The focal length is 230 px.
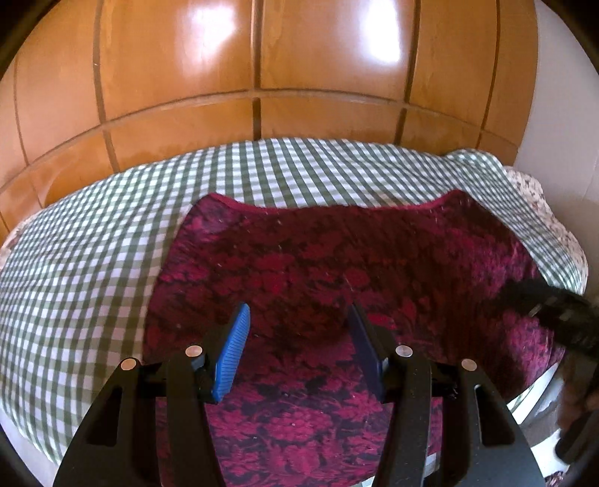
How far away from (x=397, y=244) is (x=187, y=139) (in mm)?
522

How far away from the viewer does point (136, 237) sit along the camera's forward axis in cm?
26.3

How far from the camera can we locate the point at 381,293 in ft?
0.56

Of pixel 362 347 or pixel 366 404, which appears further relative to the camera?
pixel 366 404

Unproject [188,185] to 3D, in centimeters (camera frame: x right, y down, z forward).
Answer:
(-18.6, -10.5, 34.6)

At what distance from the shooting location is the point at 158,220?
0.29m

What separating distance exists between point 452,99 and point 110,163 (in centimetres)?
100.3

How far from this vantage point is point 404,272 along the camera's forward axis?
7.15 inches

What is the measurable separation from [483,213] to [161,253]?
0.41m

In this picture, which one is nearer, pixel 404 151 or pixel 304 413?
pixel 304 413

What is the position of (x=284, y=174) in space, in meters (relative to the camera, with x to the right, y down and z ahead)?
(-0.027, -0.125, 0.373)

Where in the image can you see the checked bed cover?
(94, 244)

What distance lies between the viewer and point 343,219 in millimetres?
212

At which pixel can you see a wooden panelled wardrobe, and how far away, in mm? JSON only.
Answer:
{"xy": [300, 56], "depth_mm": 382}

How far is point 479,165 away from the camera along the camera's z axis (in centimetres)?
54.3

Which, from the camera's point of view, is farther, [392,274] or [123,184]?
[123,184]

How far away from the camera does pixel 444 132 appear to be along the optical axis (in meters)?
0.57

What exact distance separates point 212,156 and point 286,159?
15.7 cm

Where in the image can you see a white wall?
[554,112]

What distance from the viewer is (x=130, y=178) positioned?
1.255 ft
